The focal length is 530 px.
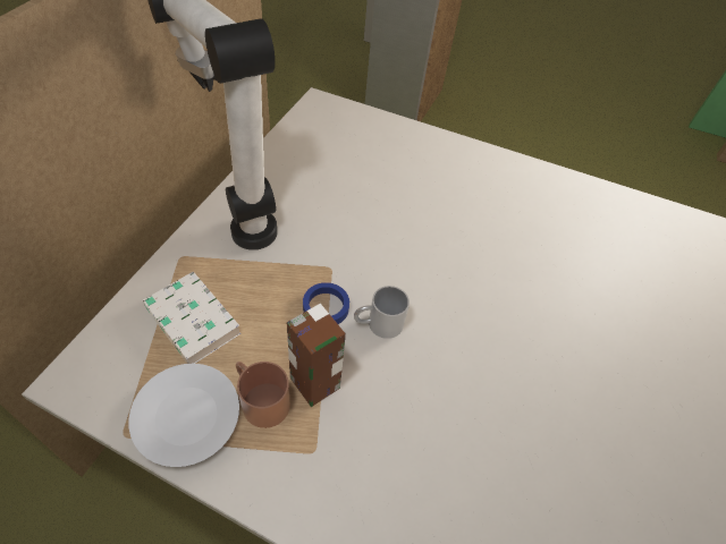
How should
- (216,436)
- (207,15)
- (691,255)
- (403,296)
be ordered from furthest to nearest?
(691,255), (403,296), (216,436), (207,15)

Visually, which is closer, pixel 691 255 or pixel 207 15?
pixel 207 15

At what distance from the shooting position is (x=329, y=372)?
0.943 meters

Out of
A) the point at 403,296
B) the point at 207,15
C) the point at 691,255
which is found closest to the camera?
the point at 207,15

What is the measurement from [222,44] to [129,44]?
46.2cm

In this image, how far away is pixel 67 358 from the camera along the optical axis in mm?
1021

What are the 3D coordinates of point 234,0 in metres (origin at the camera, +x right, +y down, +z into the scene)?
(-0.351, -0.738, 1.411)

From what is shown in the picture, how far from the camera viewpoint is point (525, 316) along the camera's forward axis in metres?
1.180

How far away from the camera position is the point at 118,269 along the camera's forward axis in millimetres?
1375

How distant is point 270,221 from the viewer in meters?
1.248

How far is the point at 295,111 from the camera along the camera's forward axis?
5.186 ft

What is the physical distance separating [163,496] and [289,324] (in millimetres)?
1048

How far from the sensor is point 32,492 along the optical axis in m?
1.545

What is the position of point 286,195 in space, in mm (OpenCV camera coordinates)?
(-200, -198, 1356)

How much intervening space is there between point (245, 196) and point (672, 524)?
99.1cm

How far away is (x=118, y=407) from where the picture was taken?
38.18 inches

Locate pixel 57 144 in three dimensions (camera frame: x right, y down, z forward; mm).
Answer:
(-628, -262, 1039)

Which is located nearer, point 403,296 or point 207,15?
point 207,15

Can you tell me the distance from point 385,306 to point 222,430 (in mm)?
422

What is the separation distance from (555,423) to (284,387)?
1.706 feet

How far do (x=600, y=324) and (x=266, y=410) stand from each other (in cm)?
74.5

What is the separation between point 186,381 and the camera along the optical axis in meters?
1.006
